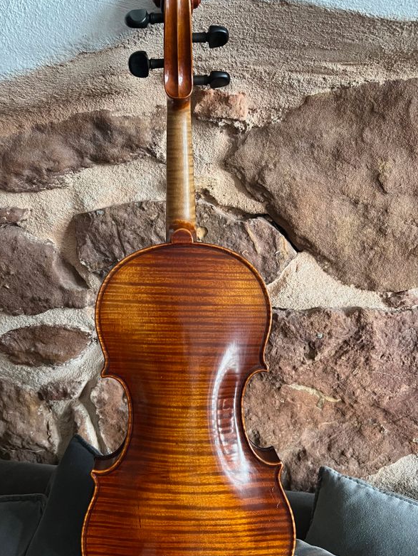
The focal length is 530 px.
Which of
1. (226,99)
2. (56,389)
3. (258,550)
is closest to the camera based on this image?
(258,550)

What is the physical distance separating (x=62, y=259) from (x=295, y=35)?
58 cm

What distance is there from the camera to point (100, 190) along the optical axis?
0.99 m

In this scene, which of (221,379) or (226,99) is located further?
(226,99)

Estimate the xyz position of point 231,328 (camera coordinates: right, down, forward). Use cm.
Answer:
(3, 7, 73)

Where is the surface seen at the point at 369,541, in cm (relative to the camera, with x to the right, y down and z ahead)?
(22, 37, 75)

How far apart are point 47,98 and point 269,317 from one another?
577mm

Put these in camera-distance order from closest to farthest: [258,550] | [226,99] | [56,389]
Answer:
[258,550]
[226,99]
[56,389]

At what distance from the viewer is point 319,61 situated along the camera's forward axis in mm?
895

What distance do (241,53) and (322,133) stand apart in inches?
7.4

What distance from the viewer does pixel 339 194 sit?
0.91 m

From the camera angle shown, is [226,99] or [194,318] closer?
[194,318]

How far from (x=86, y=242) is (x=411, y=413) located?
676mm

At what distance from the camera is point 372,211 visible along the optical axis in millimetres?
908

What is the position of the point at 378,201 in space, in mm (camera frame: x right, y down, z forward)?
(285, -129, 904)

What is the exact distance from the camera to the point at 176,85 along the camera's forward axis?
2.36ft

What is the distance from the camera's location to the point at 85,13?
2.67 ft

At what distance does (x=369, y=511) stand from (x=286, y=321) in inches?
13.3

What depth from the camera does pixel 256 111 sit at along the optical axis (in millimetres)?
934

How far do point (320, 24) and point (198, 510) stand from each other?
73cm

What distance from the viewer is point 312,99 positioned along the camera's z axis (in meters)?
0.91

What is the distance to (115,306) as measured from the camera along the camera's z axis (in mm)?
718

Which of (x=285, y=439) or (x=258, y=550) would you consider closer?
(x=258, y=550)
